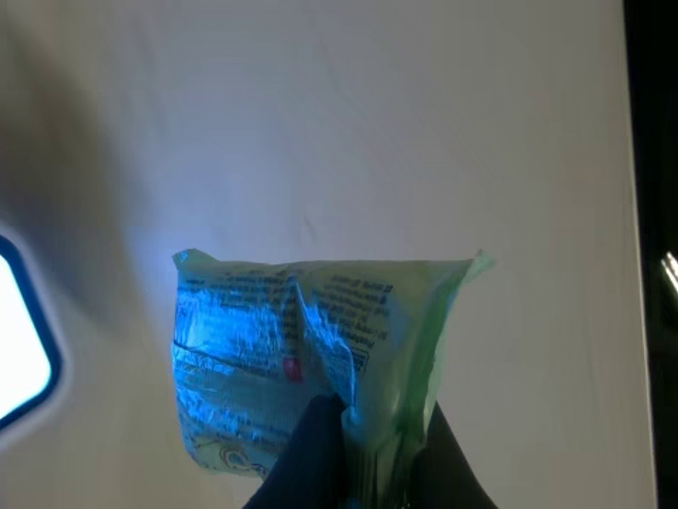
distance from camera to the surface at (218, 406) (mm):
112
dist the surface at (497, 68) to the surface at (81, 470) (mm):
298
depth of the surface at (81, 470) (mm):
254
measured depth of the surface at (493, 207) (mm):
221
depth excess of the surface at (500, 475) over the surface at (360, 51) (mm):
37
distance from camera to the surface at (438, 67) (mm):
210
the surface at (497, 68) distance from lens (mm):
209
